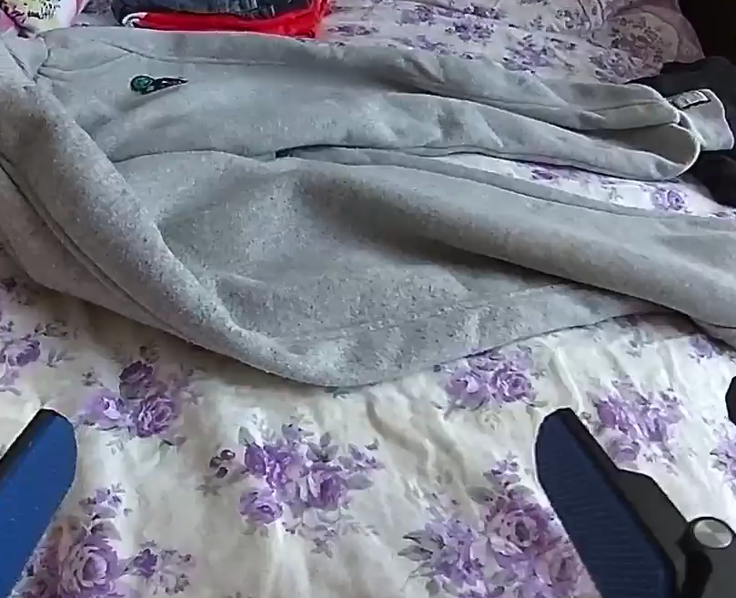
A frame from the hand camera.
[request] Looking at this photo, is point (27, 30) or point (509, 507) farther from where the picture was taken? Tell me briefly.
[reply] I think point (27, 30).
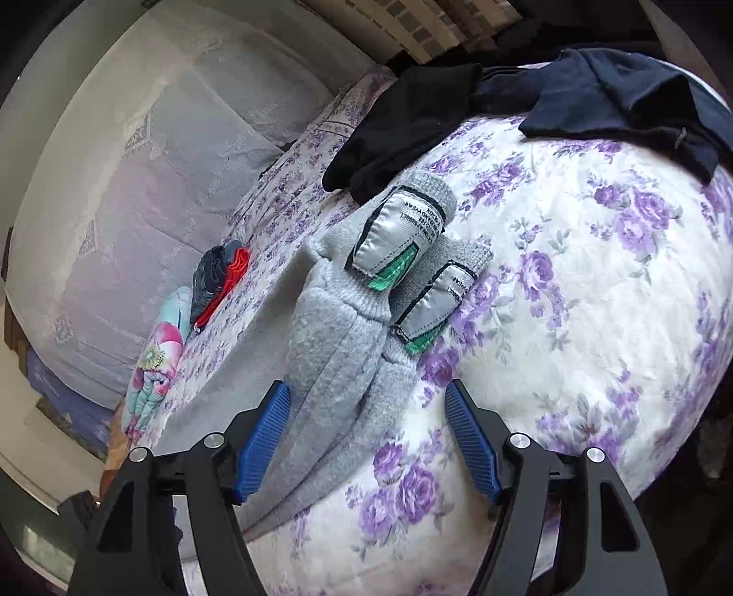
[request] Looking at this photo, is point (516, 245) or point (225, 508) farther from where the picture was taken? Tell me briefly.
[reply] I think point (516, 245).
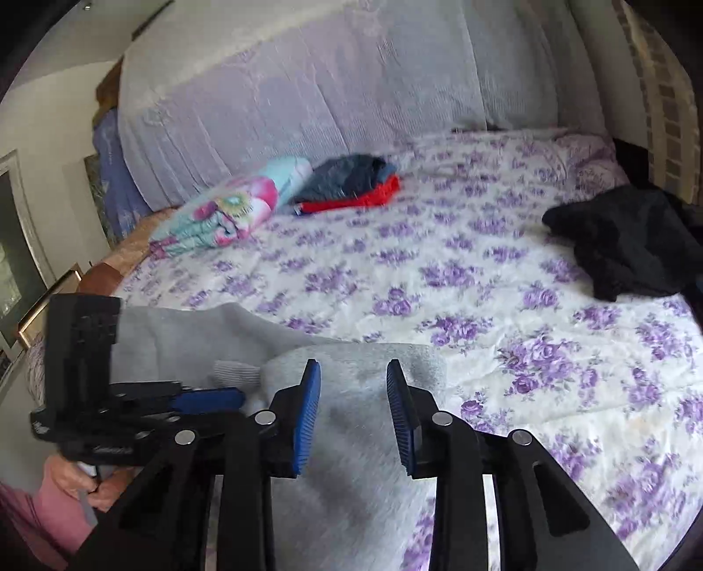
[request] Looking at this photo, is point (448, 106) or point (319, 351) farther from where the picture was taken? Tell me briefly.
[reply] I think point (448, 106).
